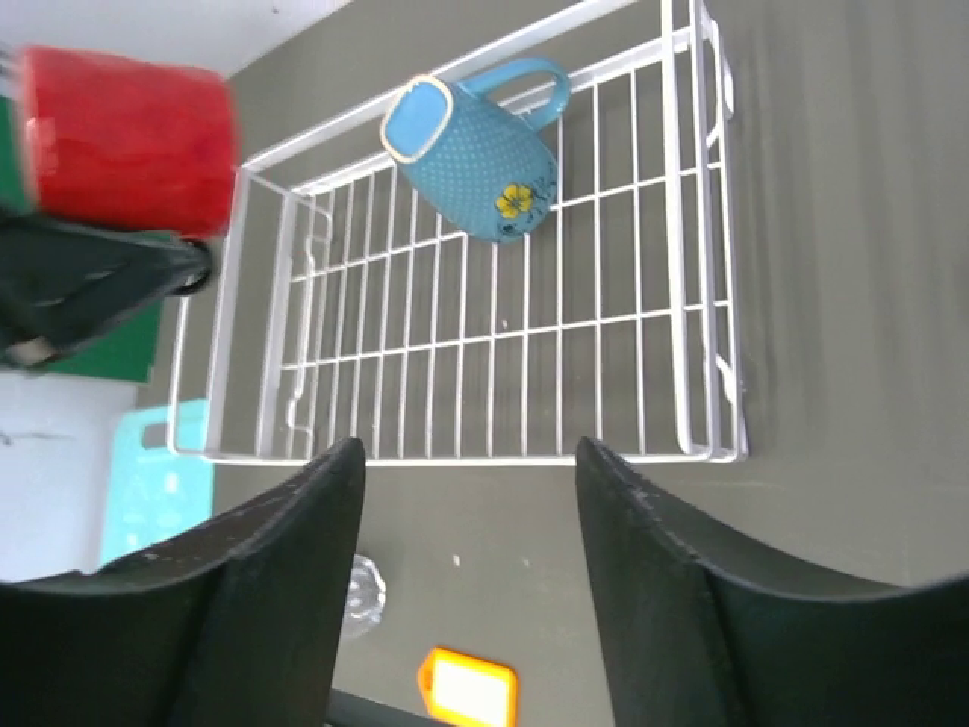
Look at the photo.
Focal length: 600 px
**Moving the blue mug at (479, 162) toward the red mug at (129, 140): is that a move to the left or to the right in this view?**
left

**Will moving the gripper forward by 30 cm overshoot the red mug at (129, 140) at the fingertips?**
yes

